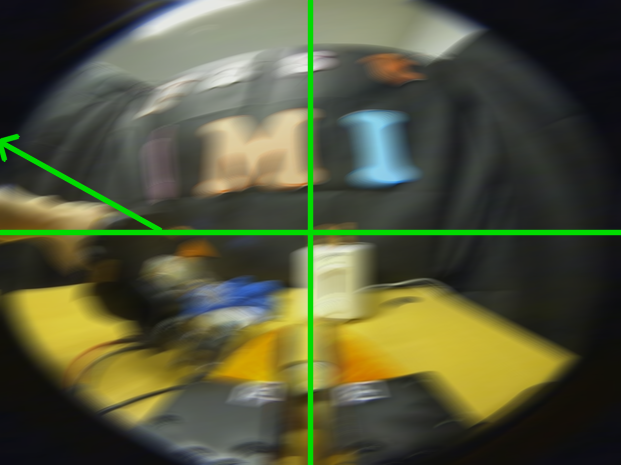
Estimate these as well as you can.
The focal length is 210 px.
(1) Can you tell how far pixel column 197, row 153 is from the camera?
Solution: 24.3 inches.
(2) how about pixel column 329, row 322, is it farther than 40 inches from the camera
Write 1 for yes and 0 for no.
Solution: 0
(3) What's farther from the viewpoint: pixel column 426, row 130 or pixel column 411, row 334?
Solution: Pixel column 426, row 130.
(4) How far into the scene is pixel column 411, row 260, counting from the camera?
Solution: 22.7 inches.
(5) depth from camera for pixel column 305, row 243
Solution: 24.7 inches.
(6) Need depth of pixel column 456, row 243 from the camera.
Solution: 21.1 inches.
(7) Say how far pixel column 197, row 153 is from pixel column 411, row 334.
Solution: 33.8 inches.
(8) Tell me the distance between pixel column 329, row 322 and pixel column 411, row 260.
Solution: 13.7 inches.
